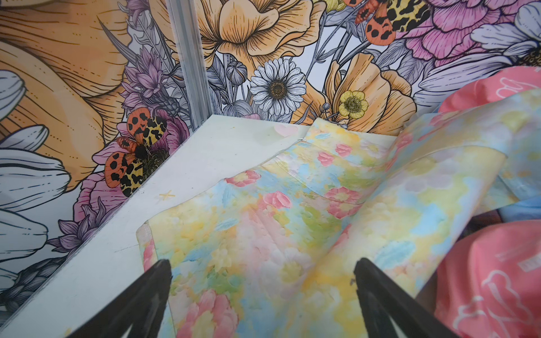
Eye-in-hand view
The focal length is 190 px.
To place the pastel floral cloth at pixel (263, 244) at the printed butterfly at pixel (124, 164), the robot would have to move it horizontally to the left in the image.
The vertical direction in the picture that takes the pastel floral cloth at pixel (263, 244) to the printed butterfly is up.
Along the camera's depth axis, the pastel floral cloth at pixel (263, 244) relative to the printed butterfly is closer.
